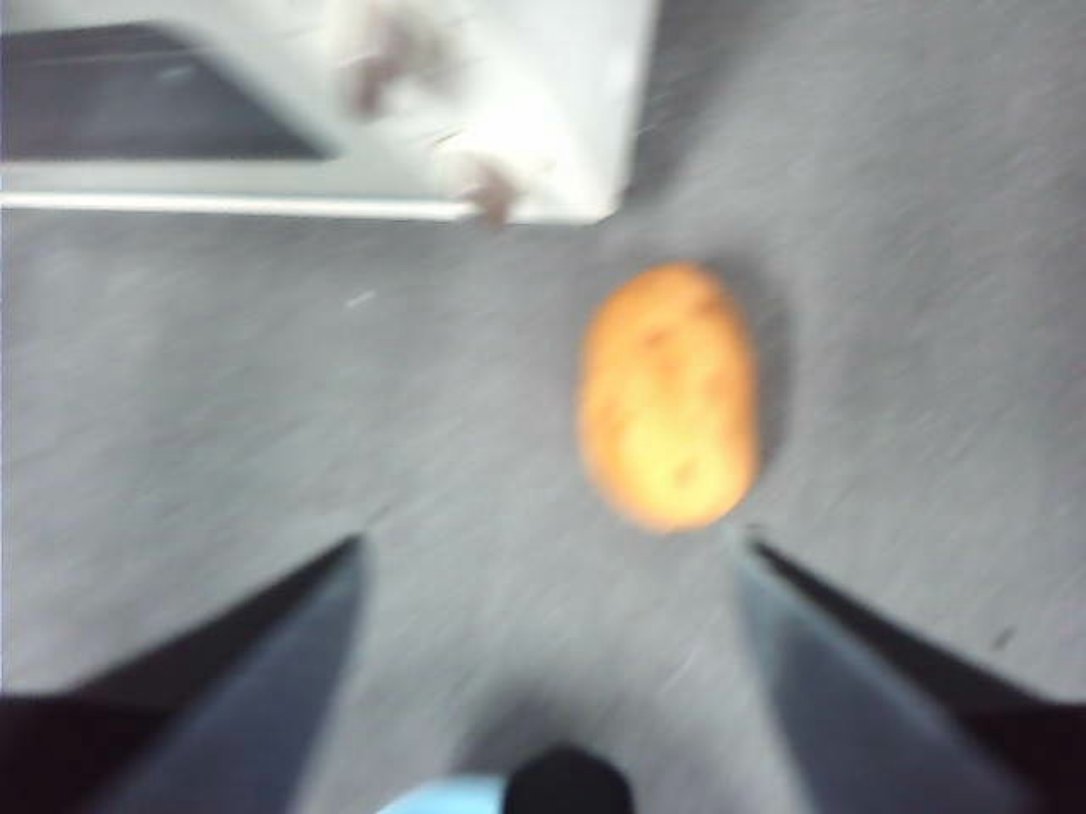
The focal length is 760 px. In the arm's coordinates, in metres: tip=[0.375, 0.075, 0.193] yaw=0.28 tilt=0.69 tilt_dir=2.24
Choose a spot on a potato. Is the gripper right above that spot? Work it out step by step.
Potato: pixel (666, 395)
Spot straight below the gripper: (686, 583)
Error right in the picture ≈ 0.003 m
Error up in the picture ≈ 0.060 m
Picture right, in the arm's axes = (cos(yaw), sin(yaw)) = (cos(0.28), sin(0.28)) = (0.961, 0.276)
Picture up, in the arm's axes = (-sin(yaw), cos(yaw)) = (-0.276, 0.961)
Move = error right * picture right + error up * picture up = 0.003 * (0.961, 0.276) + 0.060 * (-0.276, 0.961) = (-0.014, 0.058) m
New position = tip + move = (0.375, 0.075) + (-0.014, 0.058) = (0.361, 0.133) m
Length of the move = sqrt((-0.014)^2 + 0.058^2) = 0.060 m
Lined up (within 0.02 m)? 0.060 >= 0.02, so no
